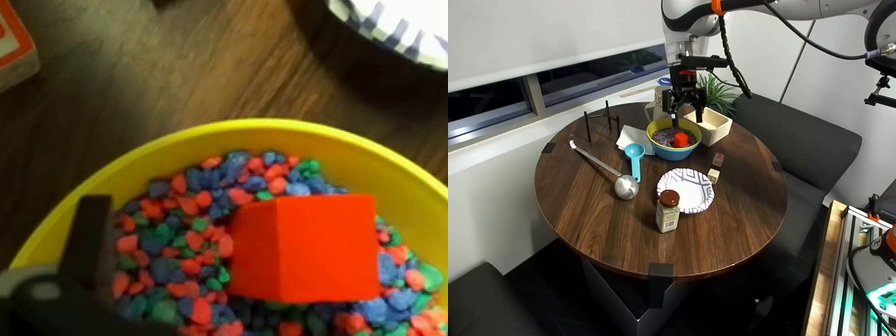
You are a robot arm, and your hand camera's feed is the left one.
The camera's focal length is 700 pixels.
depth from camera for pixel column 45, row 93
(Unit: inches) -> Pixel column 45, row 93 sits about 11.0 inches away.
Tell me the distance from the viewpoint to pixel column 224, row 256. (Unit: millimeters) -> I'd estimate 233 millimeters.
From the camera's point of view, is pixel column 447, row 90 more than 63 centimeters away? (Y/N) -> N
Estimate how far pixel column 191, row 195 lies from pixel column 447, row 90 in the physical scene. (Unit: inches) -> ~5.6 inches
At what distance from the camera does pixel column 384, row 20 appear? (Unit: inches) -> Looks like 10.4 inches.
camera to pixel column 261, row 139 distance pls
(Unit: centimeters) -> Approximately 22.3 centimeters.
